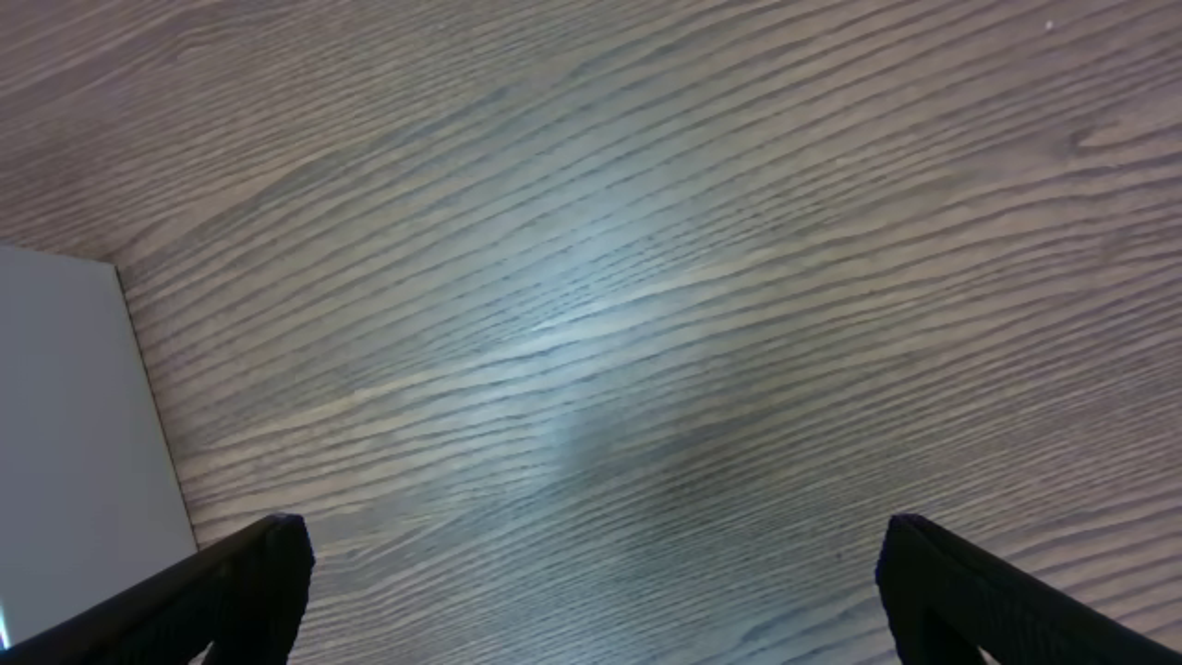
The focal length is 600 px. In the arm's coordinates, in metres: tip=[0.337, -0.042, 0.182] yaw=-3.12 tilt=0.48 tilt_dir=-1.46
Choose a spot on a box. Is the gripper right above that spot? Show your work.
Box: at (76, 425)
Going straight down, the gripper lands at: (607, 422)
Gap right in the picture ≈ -0.228 m
Gap up in the picture ≈ 0.001 m
Picture right, in the arm's axes = (cos(yaw), sin(yaw)) = (cos(-3.12), sin(-3.12)) = (-1.000, -0.022)
Picture up, in the arm's axes = (-sin(yaw), cos(yaw)) = (0.022, -1.000)
Move = gap right × picture right + gap up × picture up = -0.228 × (-1.000, -0.022) + 0.001 × (0.022, -1.000) = (0.228, 0.004) m
Target = tip + move = (0.337, -0.042) + (0.228, 0.004) = (0.565, -0.038) m
Distance to move = √(0.228² + 0.004²) = 0.228 m
Lined up (within 0.02 m)? 0.228 ≥ 0.02, so no
